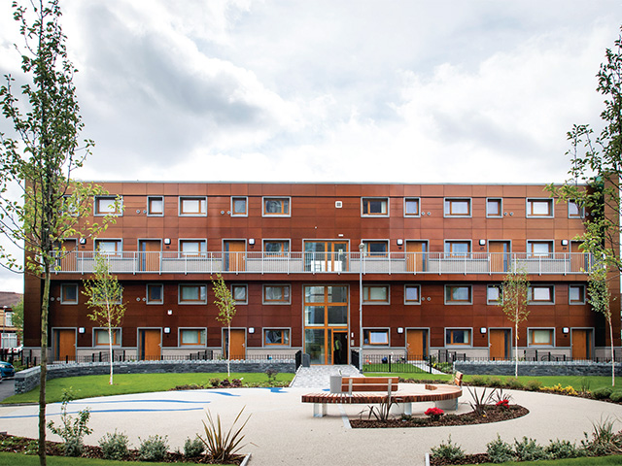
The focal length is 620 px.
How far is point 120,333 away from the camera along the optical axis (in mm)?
35449

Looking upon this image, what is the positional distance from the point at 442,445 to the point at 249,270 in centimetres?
2587

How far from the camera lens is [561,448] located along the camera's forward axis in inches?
387

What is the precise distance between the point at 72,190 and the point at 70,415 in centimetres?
699

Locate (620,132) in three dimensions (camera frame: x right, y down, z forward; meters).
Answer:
(4.47, -1.45, 8.77)

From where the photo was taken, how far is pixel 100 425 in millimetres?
13463

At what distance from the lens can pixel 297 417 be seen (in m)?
14.2

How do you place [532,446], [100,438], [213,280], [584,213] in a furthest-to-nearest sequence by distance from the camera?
[584,213], [213,280], [100,438], [532,446]

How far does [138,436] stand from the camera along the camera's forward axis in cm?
1207

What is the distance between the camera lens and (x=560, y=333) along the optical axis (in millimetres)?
35133

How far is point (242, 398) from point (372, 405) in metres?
5.15

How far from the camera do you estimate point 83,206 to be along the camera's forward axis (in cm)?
1047

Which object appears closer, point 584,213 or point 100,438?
point 100,438

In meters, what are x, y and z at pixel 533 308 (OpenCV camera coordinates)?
(12.77, 4.34, 35.02)

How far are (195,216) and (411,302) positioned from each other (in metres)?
13.5

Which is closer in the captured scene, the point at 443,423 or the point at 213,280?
the point at 443,423

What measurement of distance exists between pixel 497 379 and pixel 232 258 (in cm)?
1755

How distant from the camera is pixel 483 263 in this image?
3473 centimetres

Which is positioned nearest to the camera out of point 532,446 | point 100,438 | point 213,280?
point 532,446

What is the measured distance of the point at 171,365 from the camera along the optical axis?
92.7 ft

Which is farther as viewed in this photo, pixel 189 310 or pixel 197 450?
pixel 189 310

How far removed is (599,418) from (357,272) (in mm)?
21038

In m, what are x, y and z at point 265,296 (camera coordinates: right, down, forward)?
(-2.60, 3.68, 35.56)
